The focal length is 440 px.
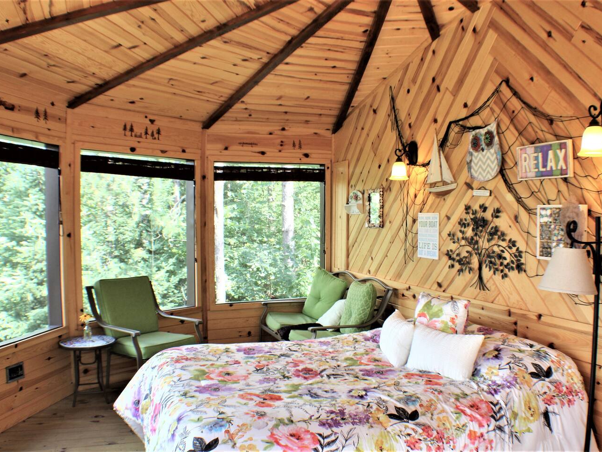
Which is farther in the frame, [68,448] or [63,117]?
[63,117]

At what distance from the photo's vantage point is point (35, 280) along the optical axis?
3.75 m

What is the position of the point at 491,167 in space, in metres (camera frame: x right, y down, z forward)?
(1.30, -0.40, 2.99)

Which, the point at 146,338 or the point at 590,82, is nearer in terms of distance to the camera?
the point at 590,82

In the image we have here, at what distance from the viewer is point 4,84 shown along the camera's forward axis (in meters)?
3.42

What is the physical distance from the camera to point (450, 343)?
99.8 inches

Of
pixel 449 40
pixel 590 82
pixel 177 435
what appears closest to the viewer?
pixel 177 435

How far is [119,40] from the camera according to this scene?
3.26 metres

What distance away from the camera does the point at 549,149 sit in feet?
8.54

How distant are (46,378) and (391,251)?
320 cm

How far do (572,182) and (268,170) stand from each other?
3304 mm

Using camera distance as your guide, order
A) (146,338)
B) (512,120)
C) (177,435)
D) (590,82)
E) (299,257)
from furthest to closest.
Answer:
1. (299,257)
2. (146,338)
3. (512,120)
4. (590,82)
5. (177,435)

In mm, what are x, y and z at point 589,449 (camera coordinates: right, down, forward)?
(1495, 1160, 2260)

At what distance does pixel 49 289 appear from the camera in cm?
388

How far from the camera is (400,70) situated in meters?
4.09

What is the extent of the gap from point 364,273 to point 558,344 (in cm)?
221

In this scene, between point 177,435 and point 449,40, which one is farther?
point 449,40

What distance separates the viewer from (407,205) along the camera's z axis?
389cm

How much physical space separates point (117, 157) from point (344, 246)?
2.58m

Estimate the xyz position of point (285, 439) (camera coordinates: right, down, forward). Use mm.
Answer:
(-63, 889, 1831)

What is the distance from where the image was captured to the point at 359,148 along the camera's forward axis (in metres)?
4.77

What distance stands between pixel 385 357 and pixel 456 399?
0.74 metres

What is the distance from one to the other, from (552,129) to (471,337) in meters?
1.33
